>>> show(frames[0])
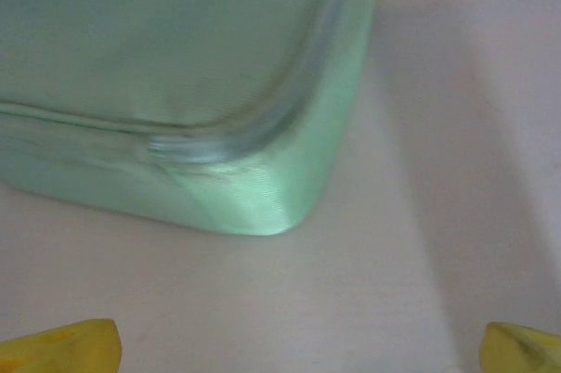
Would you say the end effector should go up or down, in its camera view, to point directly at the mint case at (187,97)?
up
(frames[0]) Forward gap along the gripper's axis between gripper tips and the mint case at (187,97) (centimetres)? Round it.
7
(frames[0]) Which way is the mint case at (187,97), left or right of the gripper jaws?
left
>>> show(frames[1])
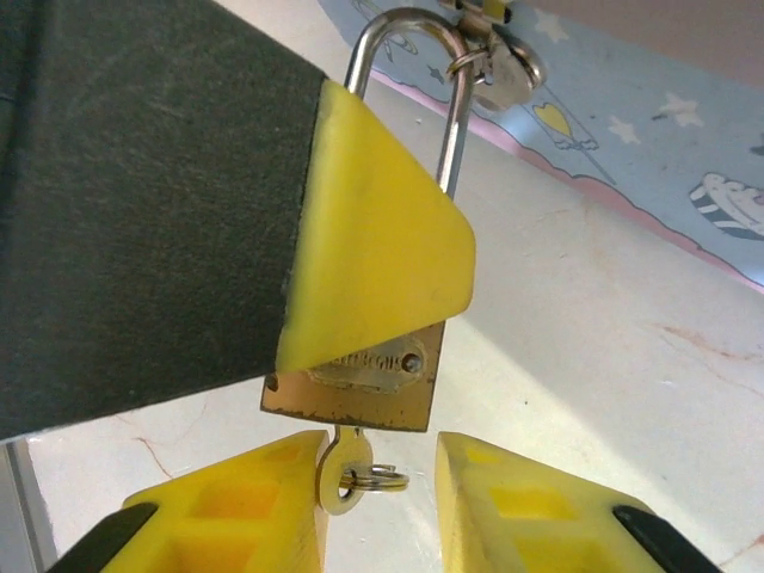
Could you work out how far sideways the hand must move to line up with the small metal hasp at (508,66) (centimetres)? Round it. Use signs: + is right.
2
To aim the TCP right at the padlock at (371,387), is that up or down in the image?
up
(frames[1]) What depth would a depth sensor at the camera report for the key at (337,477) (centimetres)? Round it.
8
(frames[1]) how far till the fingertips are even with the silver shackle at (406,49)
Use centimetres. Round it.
6
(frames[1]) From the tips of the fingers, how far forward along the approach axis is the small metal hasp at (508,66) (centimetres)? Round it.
2
